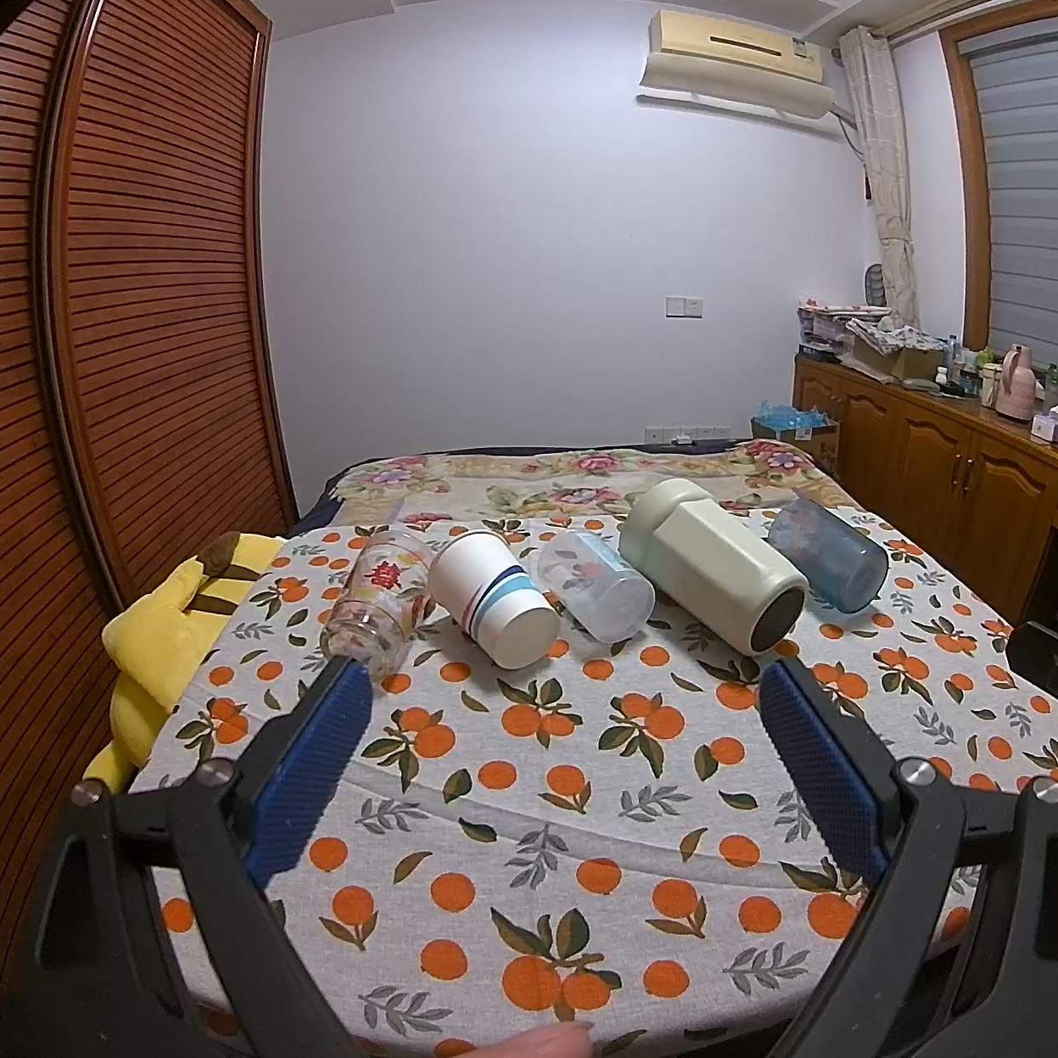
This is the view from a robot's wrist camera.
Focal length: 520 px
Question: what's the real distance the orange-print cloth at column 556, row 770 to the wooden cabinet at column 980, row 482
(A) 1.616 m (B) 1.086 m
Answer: (A)

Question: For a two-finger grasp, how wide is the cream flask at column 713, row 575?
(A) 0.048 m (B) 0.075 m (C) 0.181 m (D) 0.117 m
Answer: (B)

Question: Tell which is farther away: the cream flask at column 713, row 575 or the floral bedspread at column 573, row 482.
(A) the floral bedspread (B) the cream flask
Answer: (A)

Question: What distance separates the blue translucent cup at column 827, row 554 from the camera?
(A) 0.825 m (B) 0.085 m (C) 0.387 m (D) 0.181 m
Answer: (C)

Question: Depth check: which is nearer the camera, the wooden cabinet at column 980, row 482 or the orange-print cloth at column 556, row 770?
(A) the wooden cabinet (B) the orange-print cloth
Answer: (B)

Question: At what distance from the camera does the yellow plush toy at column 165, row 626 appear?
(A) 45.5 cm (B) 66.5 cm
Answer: (A)

